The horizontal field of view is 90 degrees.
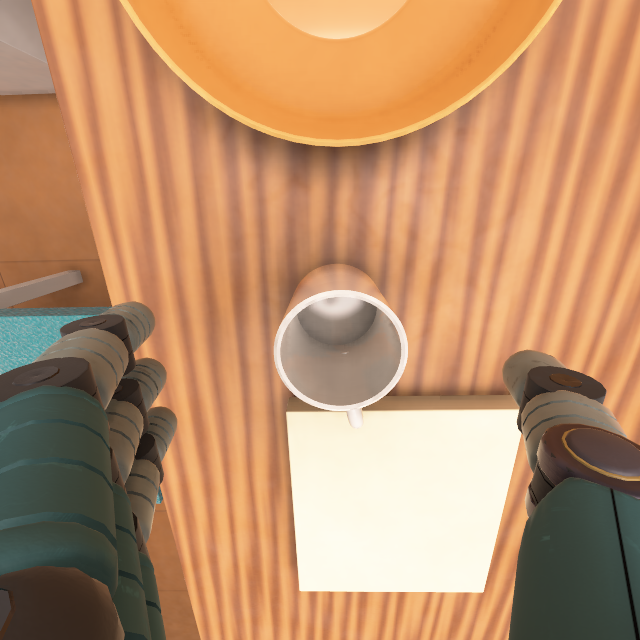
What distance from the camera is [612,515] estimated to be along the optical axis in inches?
3.42

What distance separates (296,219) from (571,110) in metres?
0.213

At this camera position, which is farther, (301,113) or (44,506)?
(301,113)

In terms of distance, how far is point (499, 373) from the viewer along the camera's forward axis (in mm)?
305

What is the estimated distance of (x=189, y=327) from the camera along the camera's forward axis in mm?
295

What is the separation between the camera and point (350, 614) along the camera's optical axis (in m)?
0.441

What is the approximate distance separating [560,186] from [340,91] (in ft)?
0.597

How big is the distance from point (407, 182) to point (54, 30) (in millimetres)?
268

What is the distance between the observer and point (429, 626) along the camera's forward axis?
0.447 metres

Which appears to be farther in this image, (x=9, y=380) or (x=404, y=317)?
(x=404, y=317)

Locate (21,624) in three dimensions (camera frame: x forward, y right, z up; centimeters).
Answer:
(4.1, -3.9, -3.9)

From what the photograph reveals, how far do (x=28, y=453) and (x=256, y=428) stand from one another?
0.914 ft

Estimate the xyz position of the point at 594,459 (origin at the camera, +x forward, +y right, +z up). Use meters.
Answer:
(0.104, 0.089, -0.045)

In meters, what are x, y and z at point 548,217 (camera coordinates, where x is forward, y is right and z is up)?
(0.255, 0.182, 0.082)

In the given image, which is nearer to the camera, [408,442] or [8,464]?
[8,464]

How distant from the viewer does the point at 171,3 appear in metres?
0.190

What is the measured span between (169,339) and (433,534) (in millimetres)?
343

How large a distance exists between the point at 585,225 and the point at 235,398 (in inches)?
13.44

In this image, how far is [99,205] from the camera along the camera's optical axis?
0.259m

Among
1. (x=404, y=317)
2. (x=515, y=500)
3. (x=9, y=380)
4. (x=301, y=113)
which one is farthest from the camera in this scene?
(x=515, y=500)

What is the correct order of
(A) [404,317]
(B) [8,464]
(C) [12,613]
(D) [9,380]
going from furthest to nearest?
(A) [404,317]
(D) [9,380]
(B) [8,464]
(C) [12,613]

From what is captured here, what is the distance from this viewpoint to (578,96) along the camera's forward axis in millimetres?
227

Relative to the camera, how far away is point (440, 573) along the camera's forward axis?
0.370 m
